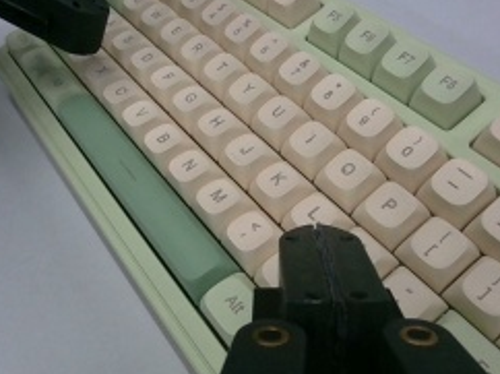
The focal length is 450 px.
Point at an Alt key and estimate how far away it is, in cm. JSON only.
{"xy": [228, 300], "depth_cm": 13.5}
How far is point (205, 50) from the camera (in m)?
0.193
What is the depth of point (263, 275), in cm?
13.6
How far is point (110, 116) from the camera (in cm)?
19.3
